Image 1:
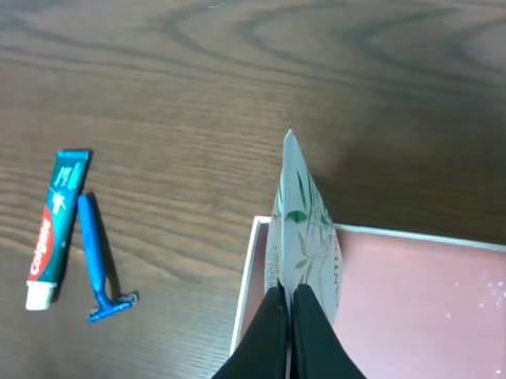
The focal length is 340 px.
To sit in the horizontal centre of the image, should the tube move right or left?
right
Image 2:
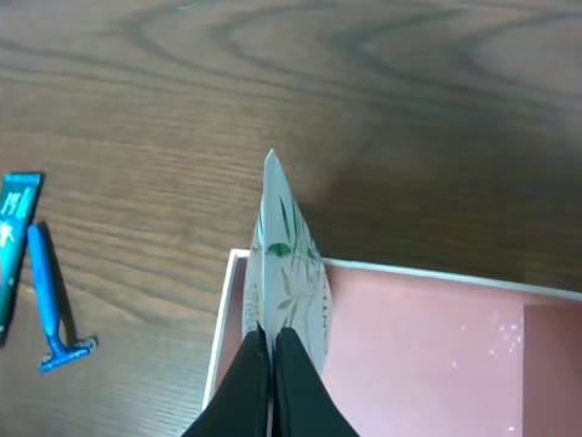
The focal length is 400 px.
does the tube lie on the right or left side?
left
